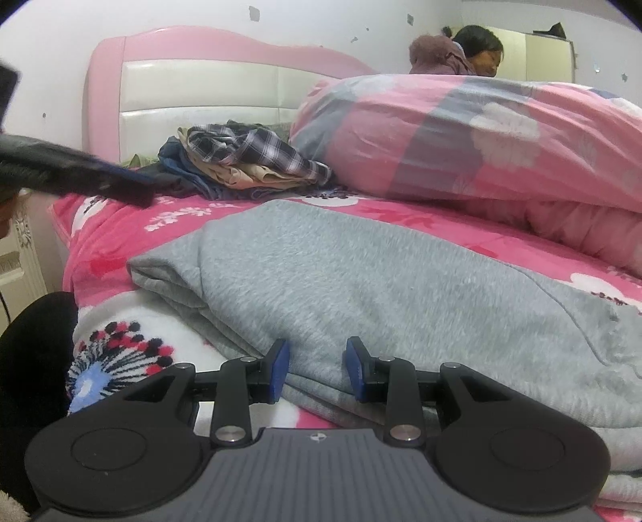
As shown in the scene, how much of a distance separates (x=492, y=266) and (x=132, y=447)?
28.4 cm

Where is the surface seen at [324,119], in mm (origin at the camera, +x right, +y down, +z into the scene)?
(16, -368, 644)

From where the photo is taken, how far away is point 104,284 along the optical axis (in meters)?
0.244

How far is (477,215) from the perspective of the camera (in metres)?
0.540

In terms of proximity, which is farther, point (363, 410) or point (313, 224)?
point (313, 224)

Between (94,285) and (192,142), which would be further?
(192,142)

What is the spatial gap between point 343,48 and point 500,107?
4.053 feet

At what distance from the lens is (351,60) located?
1.249 meters

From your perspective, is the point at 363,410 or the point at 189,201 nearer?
the point at 363,410

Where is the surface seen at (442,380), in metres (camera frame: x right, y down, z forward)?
(0.038, 0.032, 0.082)

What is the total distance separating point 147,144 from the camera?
0.813 meters

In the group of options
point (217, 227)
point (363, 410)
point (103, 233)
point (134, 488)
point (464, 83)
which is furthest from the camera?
point (464, 83)

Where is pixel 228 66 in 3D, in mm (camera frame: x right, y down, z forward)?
(-339, -789, 896)

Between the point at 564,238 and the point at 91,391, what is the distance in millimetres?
699

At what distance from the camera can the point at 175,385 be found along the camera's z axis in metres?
0.074

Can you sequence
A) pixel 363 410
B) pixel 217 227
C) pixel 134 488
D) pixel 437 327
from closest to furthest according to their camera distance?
pixel 134 488, pixel 363 410, pixel 437 327, pixel 217 227

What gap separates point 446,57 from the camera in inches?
28.22

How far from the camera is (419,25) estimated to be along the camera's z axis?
1.473m

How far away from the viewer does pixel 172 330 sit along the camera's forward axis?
192 mm

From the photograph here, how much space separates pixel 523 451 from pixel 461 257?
240 mm

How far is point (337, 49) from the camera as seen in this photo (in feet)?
3.945

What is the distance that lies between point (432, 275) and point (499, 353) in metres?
0.089

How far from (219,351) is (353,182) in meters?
0.533
